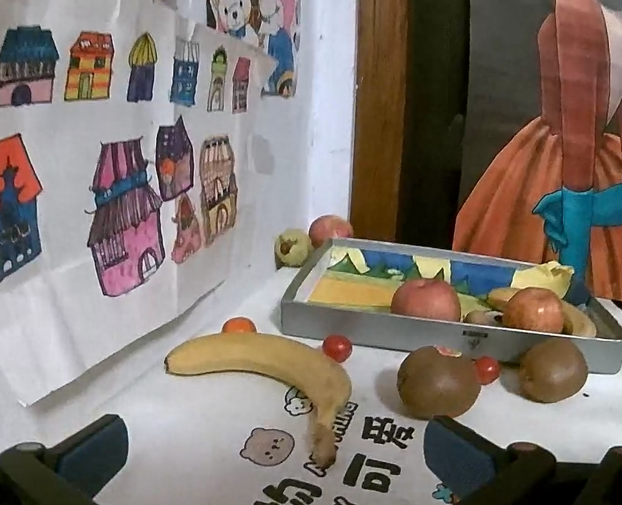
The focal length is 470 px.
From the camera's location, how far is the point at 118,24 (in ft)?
0.896

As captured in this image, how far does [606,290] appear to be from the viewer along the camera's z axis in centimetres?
86.5

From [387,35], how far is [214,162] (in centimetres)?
39.8

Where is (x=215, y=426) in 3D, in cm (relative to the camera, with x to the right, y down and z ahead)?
(-6.6, 12.1, 30.2)

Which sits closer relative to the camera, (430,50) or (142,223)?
(142,223)

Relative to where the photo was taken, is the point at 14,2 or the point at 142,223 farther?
the point at 142,223

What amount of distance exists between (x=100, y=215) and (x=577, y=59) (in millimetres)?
912

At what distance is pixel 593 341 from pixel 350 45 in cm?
55.4

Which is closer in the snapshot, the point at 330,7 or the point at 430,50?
the point at 330,7

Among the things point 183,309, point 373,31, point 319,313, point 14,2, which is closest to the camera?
point 14,2

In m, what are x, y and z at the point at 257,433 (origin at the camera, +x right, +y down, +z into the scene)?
(-0.036, 0.124, 0.299)

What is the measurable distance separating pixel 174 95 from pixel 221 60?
91mm

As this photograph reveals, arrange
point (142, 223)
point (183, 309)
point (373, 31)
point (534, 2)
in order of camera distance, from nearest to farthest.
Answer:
1. point (142, 223)
2. point (183, 309)
3. point (373, 31)
4. point (534, 2)

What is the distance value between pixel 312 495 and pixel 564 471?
198 millimetres

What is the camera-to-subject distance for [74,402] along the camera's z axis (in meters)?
0.283

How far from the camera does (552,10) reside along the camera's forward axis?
751 mm

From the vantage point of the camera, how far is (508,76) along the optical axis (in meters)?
0.818

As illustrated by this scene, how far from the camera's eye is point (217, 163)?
17.73 inches

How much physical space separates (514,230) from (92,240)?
83.3cm

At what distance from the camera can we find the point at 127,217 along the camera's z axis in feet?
1.060

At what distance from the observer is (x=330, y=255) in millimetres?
661

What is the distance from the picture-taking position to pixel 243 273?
0.547 m

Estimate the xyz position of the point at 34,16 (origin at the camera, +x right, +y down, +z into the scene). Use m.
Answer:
(-0.155, -0.144, 0.209)
